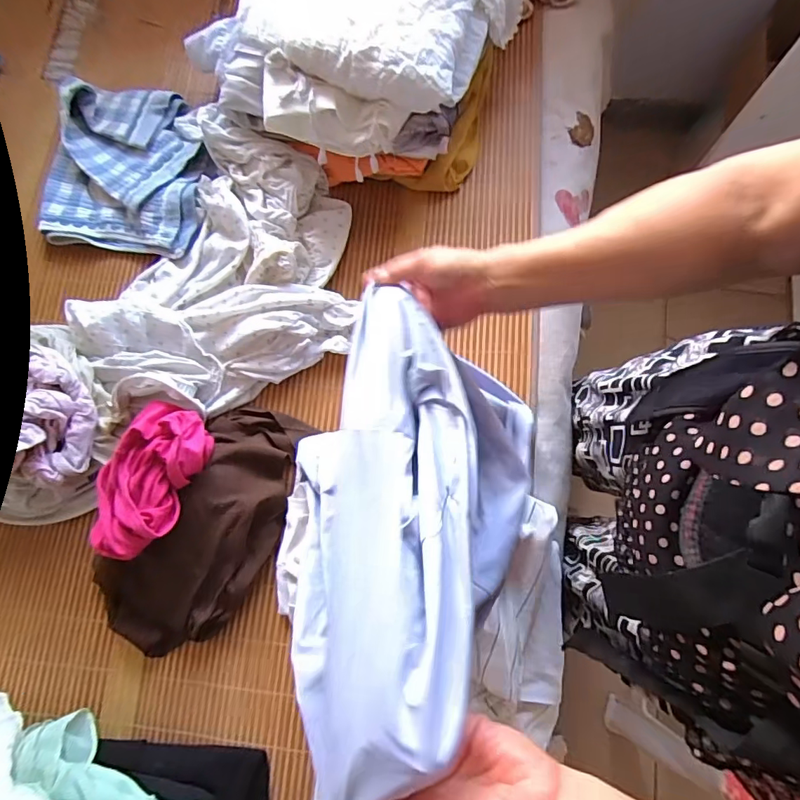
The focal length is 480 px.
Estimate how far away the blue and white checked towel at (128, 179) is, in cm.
72.9
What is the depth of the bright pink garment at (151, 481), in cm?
56.3
